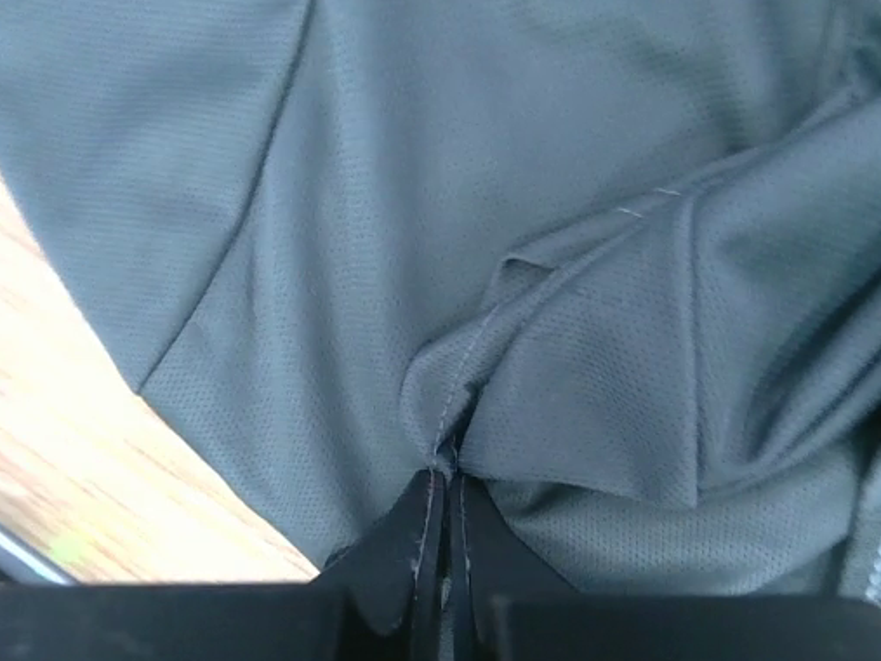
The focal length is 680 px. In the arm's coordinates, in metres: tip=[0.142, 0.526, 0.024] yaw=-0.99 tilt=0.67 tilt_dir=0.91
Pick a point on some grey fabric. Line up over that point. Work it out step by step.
Grey fabric: at (652, 258)
Spot straight below the gripper: (446, 488)
Error right in the picture: about 0.039 m
Error up in the picture: about 0.051 m
Picture right, in the arm's axes = (cos(yaw), sin(yaw)) = (cos(-0.99), sin(-0.99)) = (0.549, -0.836)
Picture up, in the arm's axes = (-sin(yaw), cos(yaw)) = (0.836, 0.549)
Move = error right * picture right + error up * picture up = 0.039 * (0.549, -0.836) + 0.051 * (0.836, 0.549) = (0.064, -0.005) m
Goal = tip + move = (0.142, 0.526) + (0.064, -0.005) = (0.206, 0.521) m
Distance to move = sqrt(0.064^2 + (-0.005)^2) = 0.064 m
Lined up to begin with (within 0.02 m)? 0.064 >= 0.02, so no
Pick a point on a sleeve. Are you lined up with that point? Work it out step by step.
Sleeve: at (122, 106)
Spot straight below the gripper: (446, 488)
Error right in the picture: about -0.068 m
Error up in the picture: about 0.079 m
Picture right, in the arm's axes = (cos(yaw), sin(yaw)) = (cos(-0.99), sin(-0.99)) = (0.549, -0.836)
Picture up, in the arm's axes = (-sin(yaw), cos(yaw)) = (0.836, 0.549)
Move = error right * picture right + error up * picture up = -0.068 * (0.549, -0.836) + 0.079 * (0.836, 0.549) = (0.029, 0.100) m
Goal = tip + move = (0.142, 0.526) + (0.029, 0.100) = (0.171, 0.626) m
Distance to move = sqrt(0.029^2 + 0.100^2) = 0.104 m
Lined up (within 0.02 m)? 0.104 >= 0.02, so no
